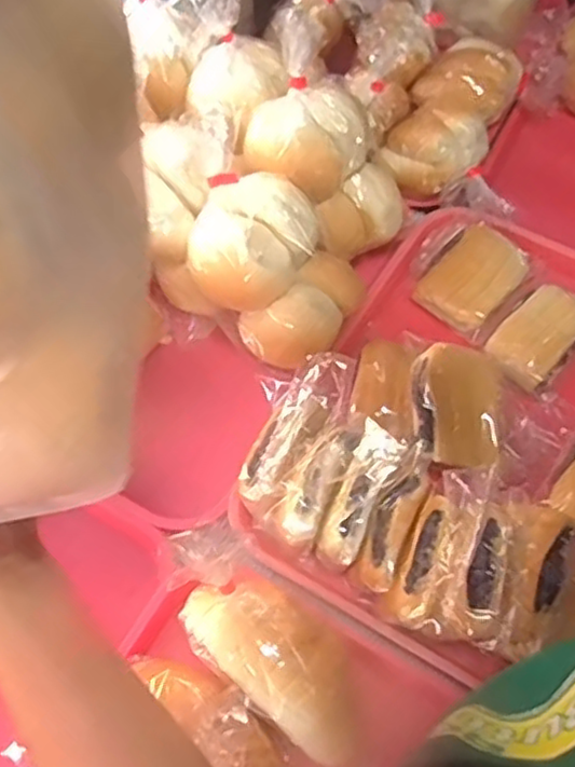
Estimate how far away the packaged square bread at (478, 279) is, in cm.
69.1
